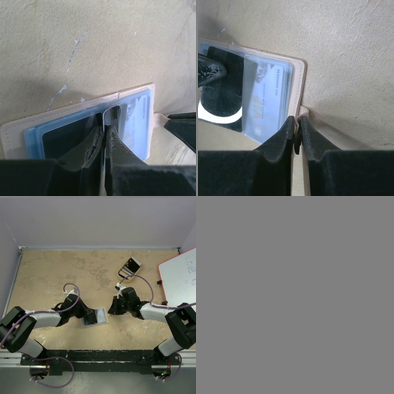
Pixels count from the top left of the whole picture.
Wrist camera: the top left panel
Is the tool tip left of the open card holder at (16, 131)? Write 1 for yes and 0 for no.
0
